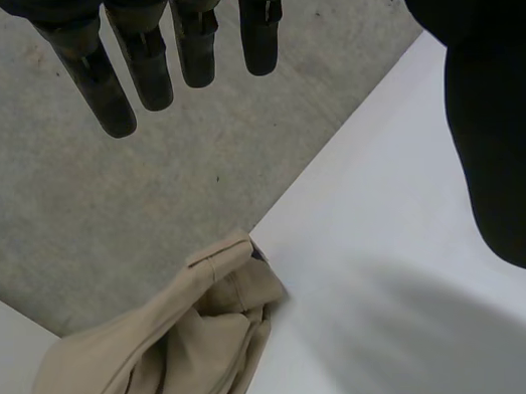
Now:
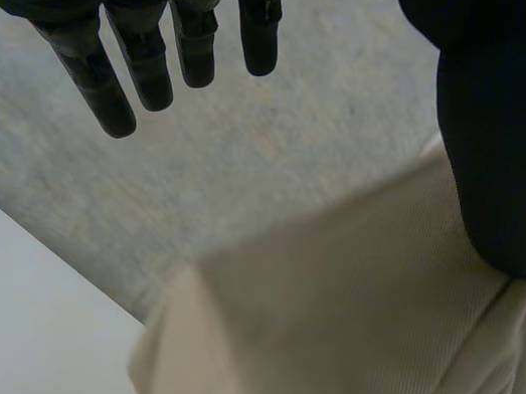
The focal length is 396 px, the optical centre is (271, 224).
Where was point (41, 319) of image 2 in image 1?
out of view
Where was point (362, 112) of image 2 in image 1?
[225, 179]
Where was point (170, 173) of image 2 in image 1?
[81, 233]
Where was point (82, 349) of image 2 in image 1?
[17, 370]
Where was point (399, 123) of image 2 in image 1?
[255, 185]
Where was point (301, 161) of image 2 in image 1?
[180, 218]
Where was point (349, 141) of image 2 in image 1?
[217, 201]
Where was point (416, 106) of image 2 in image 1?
[268, 171]
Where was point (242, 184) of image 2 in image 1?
[137, 237]
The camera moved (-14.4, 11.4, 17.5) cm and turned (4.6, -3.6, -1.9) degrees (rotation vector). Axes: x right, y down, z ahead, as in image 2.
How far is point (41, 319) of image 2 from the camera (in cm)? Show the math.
Same point in image 1: out of view, so can't triangulate
Estimated depth ≈ 34.0 cm
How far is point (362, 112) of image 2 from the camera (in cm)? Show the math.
Same point in image 1: (225, 179)
Lens distortion: small
With the camera's turn undone = (225, 179) rotated by (-4.6, 3.6, 1.9) degrees = (251, 210)
Parallax in x = 251 - 362 = -111 px
Pixels from centre = 251 - 271 = -20 px
Depth = (focal length × move right - pixels from centre × move ahead) / parallax = (396 × (-14.4) - (-20) × 17.5) / (-111) = (-5702.4 - (-350)) / (-111) = -5352.4 / (-111) = 48.2 cm
